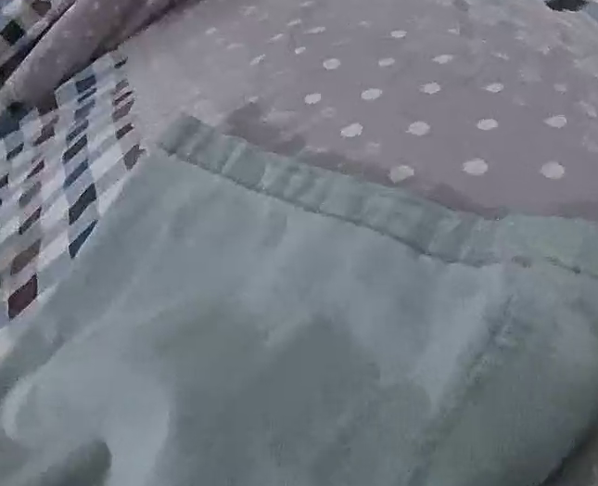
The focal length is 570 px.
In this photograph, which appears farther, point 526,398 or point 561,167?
point 561,167

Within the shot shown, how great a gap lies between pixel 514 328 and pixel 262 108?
21.0cm

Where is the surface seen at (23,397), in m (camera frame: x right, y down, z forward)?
(-0.111, 0.057, 0.204)

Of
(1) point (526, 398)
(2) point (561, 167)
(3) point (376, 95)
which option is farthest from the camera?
(3) point (376, 95)

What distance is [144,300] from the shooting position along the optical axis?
211 millimetres

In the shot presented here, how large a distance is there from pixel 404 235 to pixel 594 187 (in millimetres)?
67

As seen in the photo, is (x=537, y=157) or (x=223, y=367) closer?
(x=223, y=367)

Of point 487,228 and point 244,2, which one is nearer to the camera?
point 487,228

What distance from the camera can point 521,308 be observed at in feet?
0.428

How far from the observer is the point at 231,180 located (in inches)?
9.54

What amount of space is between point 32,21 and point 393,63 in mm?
457

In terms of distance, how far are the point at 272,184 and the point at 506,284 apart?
114 millimetres

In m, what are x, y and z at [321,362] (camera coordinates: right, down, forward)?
(0.006, 0.032, 0.153)

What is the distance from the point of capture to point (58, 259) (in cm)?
29.9

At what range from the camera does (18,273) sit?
0.319m

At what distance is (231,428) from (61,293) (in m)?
0.129

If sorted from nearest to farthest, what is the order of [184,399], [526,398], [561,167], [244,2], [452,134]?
[526,398] < [184,399] < [561,167] < [452,134] < [244,2]

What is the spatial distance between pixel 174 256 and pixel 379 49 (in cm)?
17.0

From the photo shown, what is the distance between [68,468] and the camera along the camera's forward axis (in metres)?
0.164

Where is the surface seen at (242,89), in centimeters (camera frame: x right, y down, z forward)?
(-3.3, -9.3, 33.4)

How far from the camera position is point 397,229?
0.180 meters

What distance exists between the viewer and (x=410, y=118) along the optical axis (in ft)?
0.804

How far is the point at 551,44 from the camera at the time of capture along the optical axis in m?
0.248
